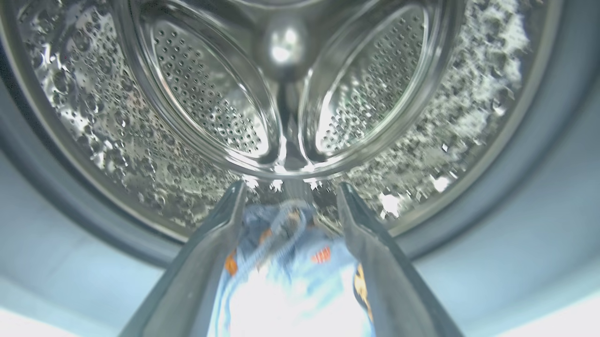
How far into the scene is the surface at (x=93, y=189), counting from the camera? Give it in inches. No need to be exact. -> It's roughly 7in from the lens.
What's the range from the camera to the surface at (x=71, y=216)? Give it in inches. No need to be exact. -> It's 6in away.
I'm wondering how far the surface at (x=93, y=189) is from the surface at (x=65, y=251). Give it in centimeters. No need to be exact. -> I'd say 5cm.
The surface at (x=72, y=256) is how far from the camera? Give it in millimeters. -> Around 143mm.
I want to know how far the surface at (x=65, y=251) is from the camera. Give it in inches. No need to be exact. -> It's 6in away.
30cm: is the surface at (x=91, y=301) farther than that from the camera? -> No
